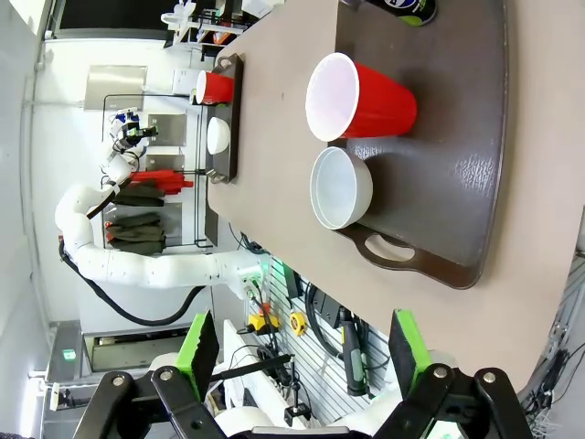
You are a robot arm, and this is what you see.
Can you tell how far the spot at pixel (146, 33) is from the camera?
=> It's 3516mm away.
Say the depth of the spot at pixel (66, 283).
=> Depth: 3698mm.
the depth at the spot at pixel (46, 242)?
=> Its depth is about 3468mm.
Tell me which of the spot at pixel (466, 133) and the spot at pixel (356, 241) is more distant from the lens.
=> the spot at pixel (356, 241)
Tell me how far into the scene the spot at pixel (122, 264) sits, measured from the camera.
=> It's roughly 973mm from the lens.
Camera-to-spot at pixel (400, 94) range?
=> About 344mm from the camera.
